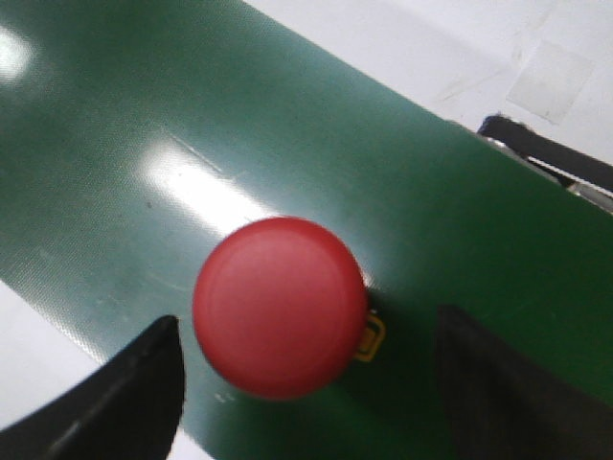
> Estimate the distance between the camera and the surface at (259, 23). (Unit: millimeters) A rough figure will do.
194
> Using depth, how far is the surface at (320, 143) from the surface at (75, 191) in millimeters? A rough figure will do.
99
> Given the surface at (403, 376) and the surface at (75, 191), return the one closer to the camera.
surface at (403, 376)
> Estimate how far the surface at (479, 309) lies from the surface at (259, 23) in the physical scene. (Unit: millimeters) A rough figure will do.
140
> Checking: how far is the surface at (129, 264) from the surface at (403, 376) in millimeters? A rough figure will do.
109
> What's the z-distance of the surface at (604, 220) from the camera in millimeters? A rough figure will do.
167
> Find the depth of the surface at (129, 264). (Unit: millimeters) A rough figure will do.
181
